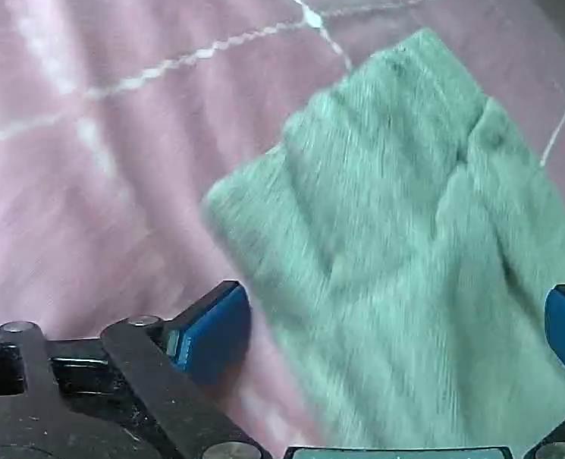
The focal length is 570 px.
Say whether the spot at <145, 381> is located less than 40 mm from the camera that shot this. (yes/no)
Answer: No
Distance of the spot at <172, 39> from the lens? No need to be exact.
Answer: 158 mm
Which of these two is further from the camera: the spot at <95, 26>, the spot at <250, 1>?
Answer: The spot at <250, 1>
Along the viewing direction, how far away is the spot at <459, 12>? No need to be exact.
Answer: 371 mm
Can you tell if the spot at <59, 73> is more than 290 mm away from the camera? (yes/no)
Answer: No
What distance separates the spot at <213, 77> from the camera? No need to be exact.
Answer: 162 mm
